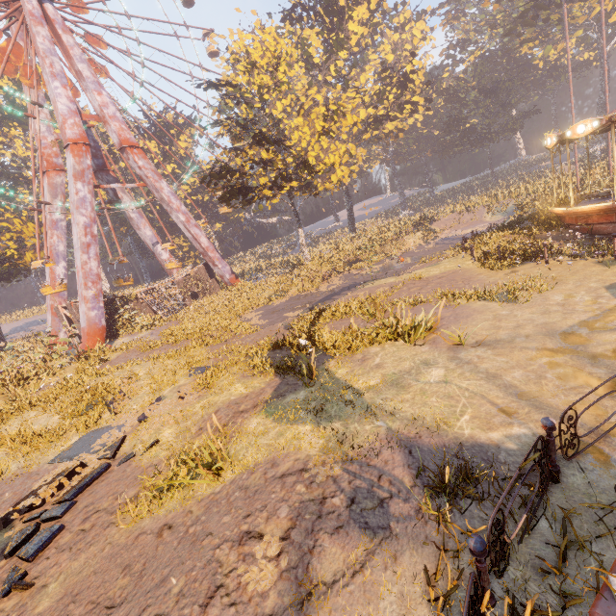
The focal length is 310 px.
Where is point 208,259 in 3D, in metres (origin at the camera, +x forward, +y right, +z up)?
(32.38, -10.47, 5.11)

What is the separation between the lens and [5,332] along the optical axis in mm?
41656

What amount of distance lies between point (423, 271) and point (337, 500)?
48.4 feet

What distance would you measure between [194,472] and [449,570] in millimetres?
5064

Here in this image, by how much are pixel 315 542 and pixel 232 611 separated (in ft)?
3.84

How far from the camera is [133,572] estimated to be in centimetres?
477

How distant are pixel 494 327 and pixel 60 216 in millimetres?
34616

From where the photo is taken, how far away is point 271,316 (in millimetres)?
19875

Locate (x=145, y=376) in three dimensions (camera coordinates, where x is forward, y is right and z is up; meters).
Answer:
(12.78, -6.73, -2.86)

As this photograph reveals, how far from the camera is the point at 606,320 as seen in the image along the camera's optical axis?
24.4 ft

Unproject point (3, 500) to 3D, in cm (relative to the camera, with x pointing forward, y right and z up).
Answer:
(769, -761, -482)

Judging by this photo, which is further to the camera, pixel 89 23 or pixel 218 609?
pixel 89 23

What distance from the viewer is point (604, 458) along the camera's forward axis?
14.0 ft

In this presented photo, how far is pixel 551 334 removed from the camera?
7.59m

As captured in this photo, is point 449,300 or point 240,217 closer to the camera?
point 449,300

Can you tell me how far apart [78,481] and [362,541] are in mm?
7342

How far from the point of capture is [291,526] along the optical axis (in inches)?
173

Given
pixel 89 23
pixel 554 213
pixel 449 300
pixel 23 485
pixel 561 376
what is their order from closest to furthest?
pixel 561 376
pixel 23 485
pixel 449 300
pixel 554 213
pixel 89 23

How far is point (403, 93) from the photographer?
122 ft

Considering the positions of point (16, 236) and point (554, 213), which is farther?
point (16, 236)

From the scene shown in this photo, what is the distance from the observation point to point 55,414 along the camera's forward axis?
11969 millimetres

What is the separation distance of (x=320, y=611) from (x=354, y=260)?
28518mm

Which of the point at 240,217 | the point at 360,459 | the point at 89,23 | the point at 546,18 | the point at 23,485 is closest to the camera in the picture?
the point at 360,459
